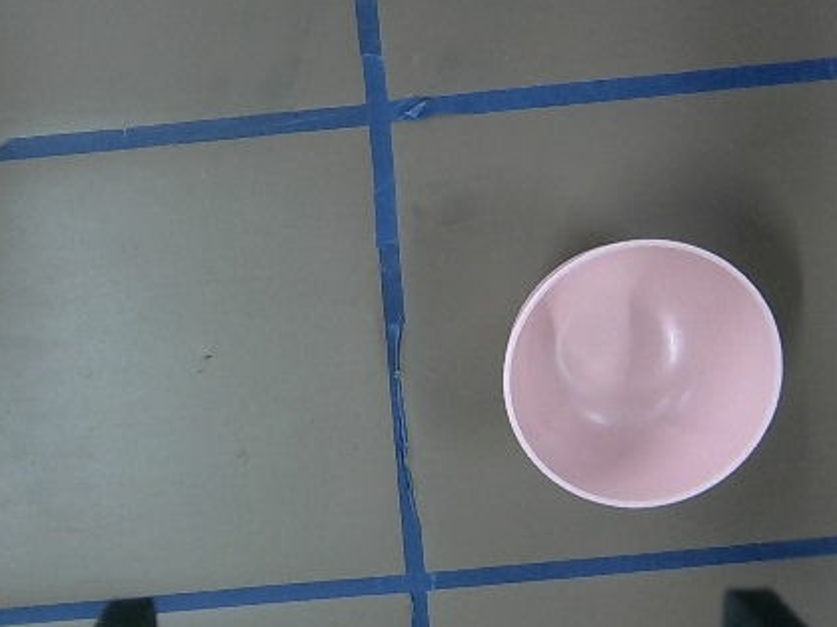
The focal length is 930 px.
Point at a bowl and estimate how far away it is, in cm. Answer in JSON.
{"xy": [644, 360], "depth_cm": 45.0}
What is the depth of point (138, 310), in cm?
44.9
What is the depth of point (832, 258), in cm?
44.5
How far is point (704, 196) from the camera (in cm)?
43.9
